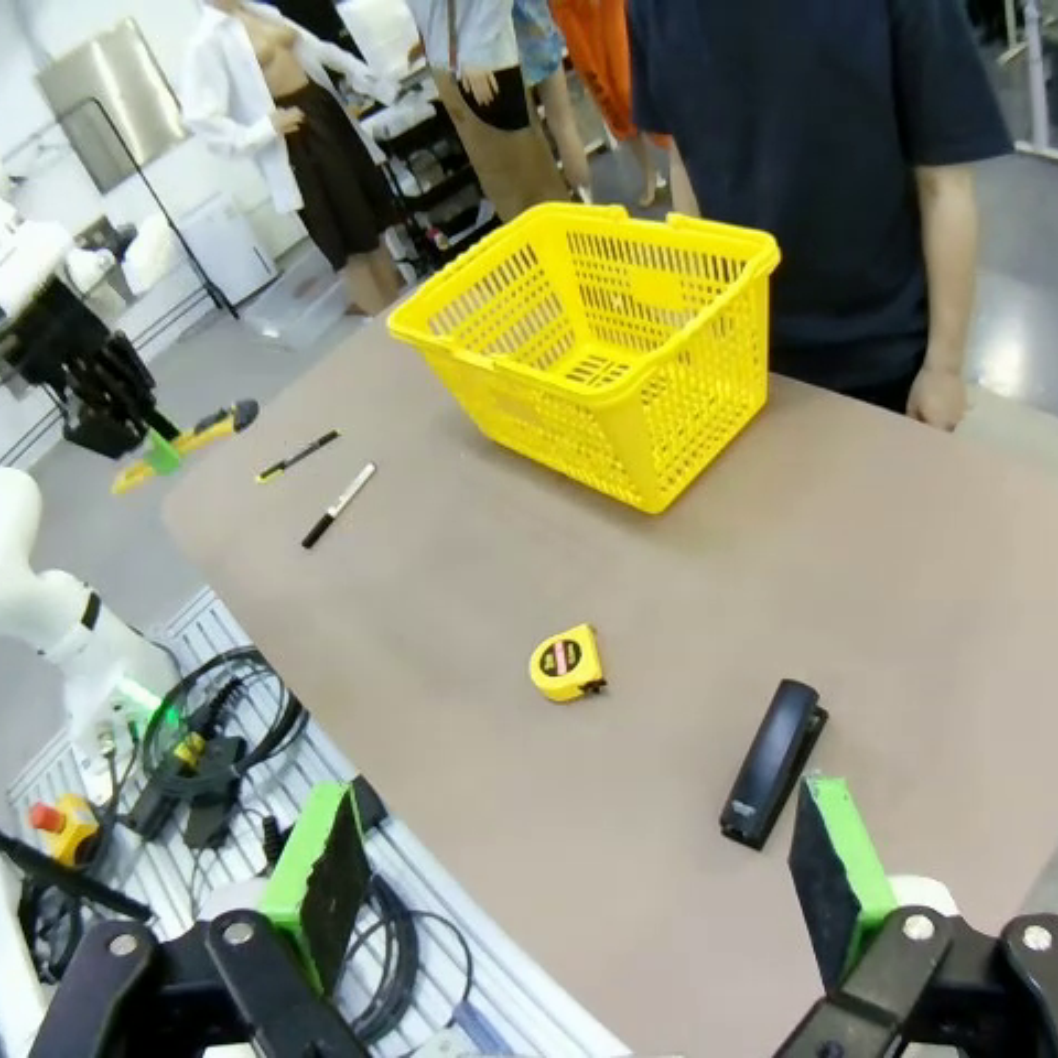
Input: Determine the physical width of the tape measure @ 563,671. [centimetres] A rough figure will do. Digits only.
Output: 6
